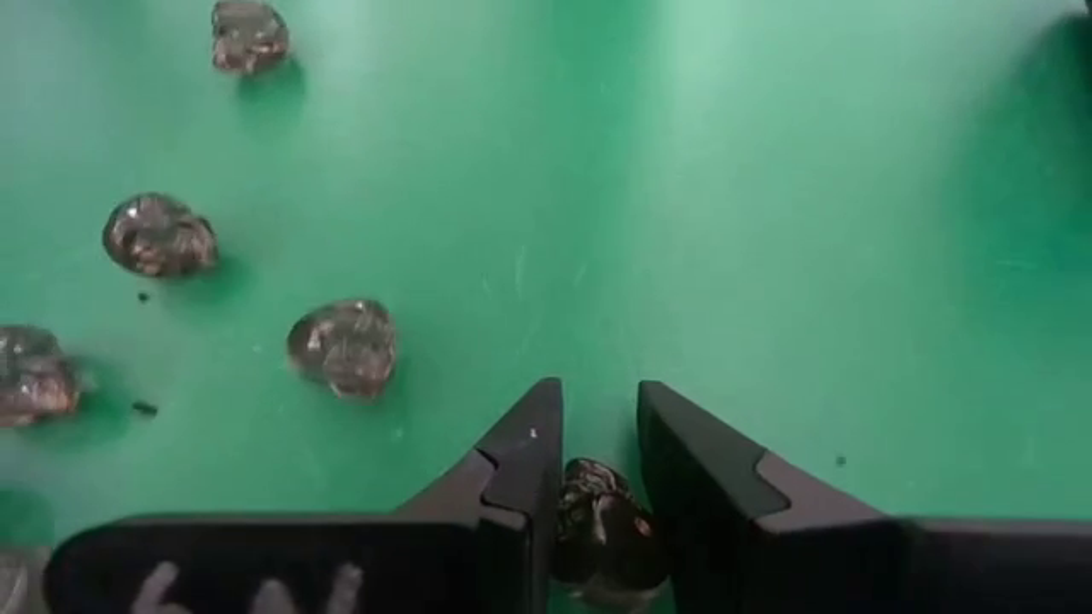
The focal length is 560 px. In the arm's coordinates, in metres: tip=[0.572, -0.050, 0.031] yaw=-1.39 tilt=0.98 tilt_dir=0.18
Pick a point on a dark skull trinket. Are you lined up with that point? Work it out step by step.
Dark skull trinket: at (359, 324)
Spot straight below the gripper: (604, 404)
Offset right in the picture ≈ -0.048 m
Offset up in the picture ≈ 0.012 m
Picture right, in the arm's axes = (cos(yaw), sin(yaw)) = (cos(-1.39), sin(-1.39)) = (0.180, -0.984)
Picture up, in the arm's axes = (-sin(yaw), cos(yaw)) = (0.984, 0.180)
Move = offset right · picture right + offset up · picture up = -0.048 · (0.180, -0.984) + 0.012 · (0.984, 0.180) = (0.003, 0.049) m
New position = tip + move = (0.572, -0.050) + (0.003, 0.049) = (0.575, -0.001) m
Distance to move = √(0.003² + 0.049²) = 0.049 m
Lined up (within 0.02 m)? 0.049 ≥ 0.02, so no
